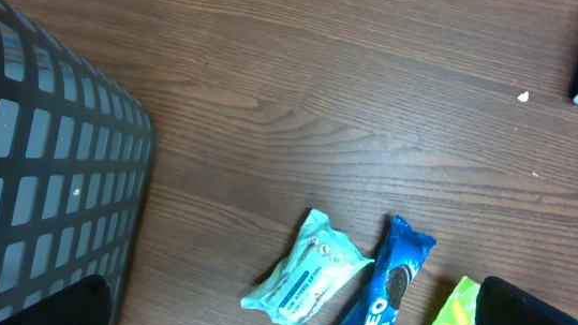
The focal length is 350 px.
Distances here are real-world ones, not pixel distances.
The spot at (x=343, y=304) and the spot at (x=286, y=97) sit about 24.1 centimetres from each other.
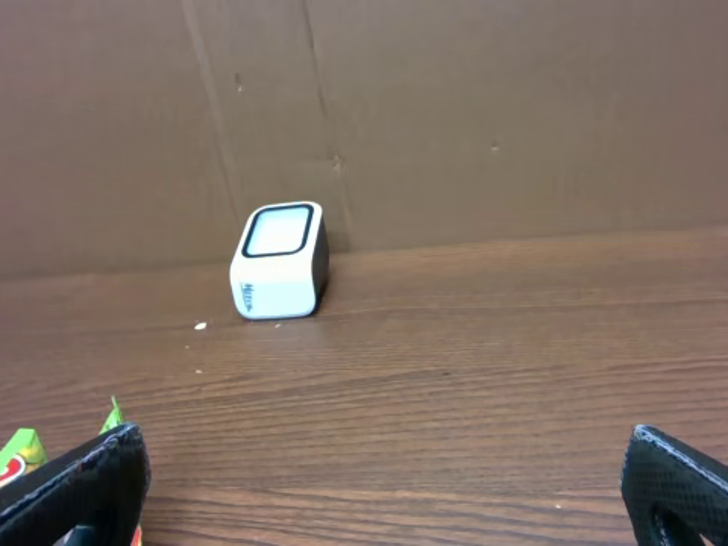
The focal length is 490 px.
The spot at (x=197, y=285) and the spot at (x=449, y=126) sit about 37.0 centimetres from each other.
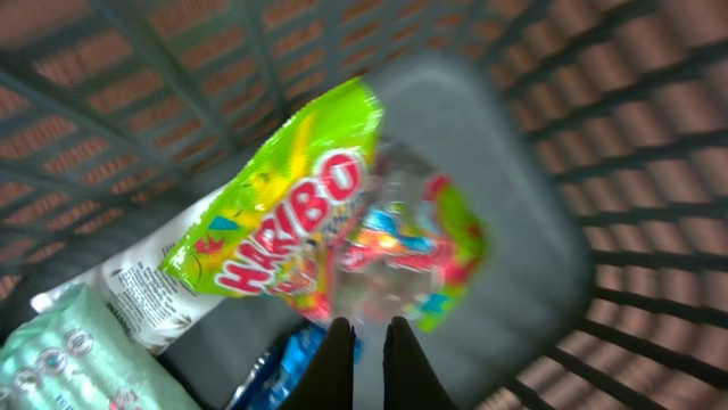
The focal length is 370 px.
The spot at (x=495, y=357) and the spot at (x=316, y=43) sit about 23.9 centimetres from each other.
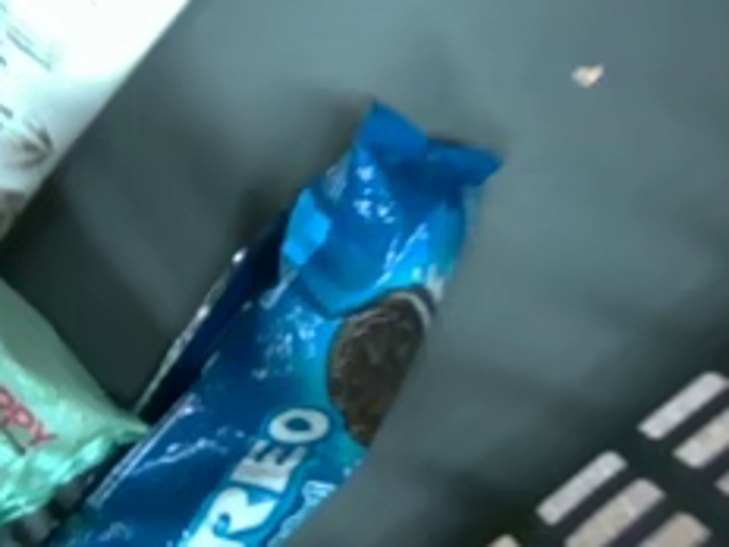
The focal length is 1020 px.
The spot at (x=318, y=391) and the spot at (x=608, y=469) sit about 8.3 centimetres from each other.
